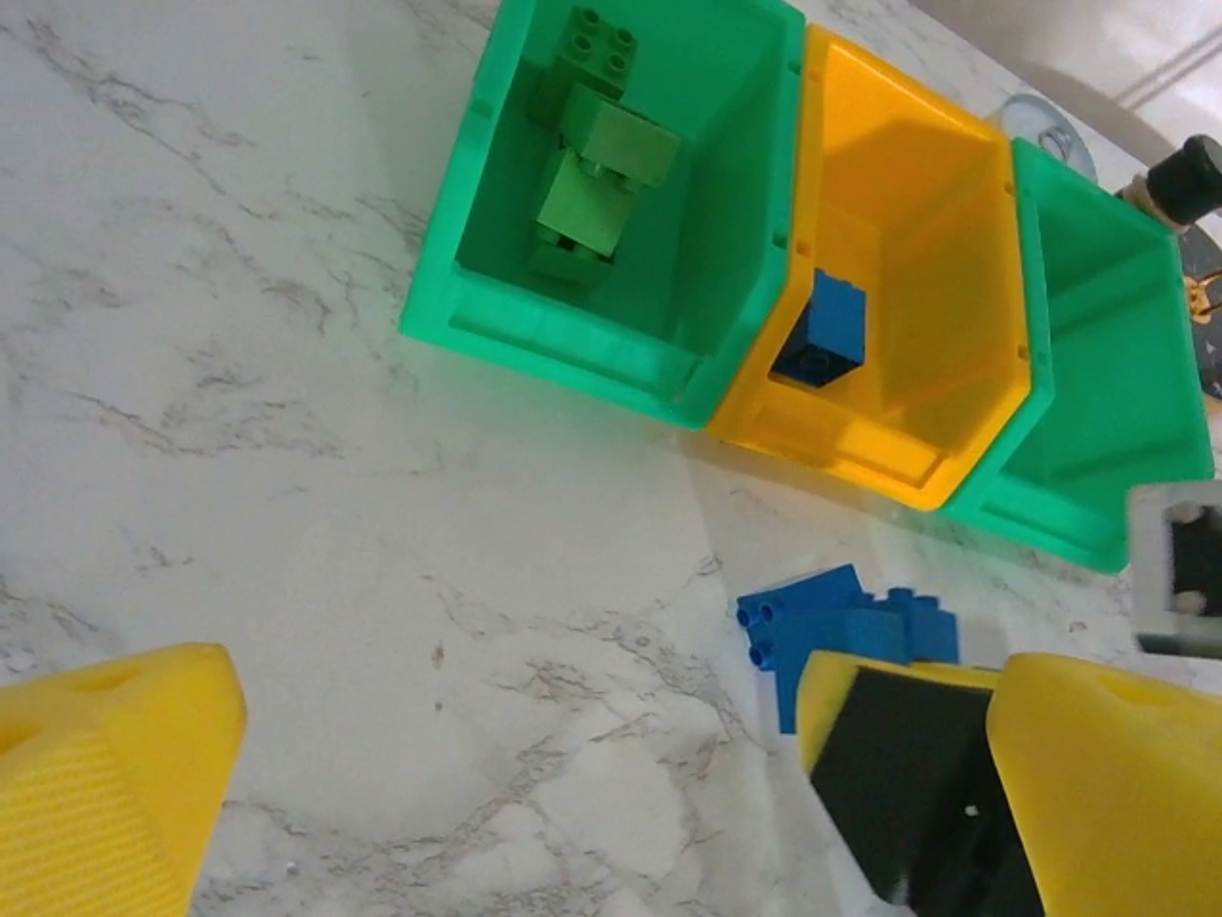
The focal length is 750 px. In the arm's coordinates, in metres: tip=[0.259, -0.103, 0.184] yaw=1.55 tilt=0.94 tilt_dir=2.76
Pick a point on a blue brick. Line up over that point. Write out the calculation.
Blue brick: pixel (825, 331)
Spot straight below the gripper: (384, 702)
Gap right in the image ≈ 0.164 m
Gap up in the image ≈ 0.157 m
Image right, in the arm's axes = (cos(yaw), sin(yaw)) = (cos(1.55), sin(1.55)) = (0.021, 1.000)
Image up, in the arm's axes = (-sin(yaw), cos(yaw)) = (-1.000, 0.021)
Move = gap right * image right + gap up * image up = 0.164 * (0.021, 1.000) + 0.157 * (-1.000, 0.021) = (-0.154, 0.167) m
New position = tip + move = (0.259, -0.103) + (-0.154, 0.167) = (0.105, 0.064) m
Distance to move = sqrt((-0.154)^2 + 0.167^2) = 0.227 m
Lined up to begin with (within 0.02 m)? 0.227 >= 0.02, so no
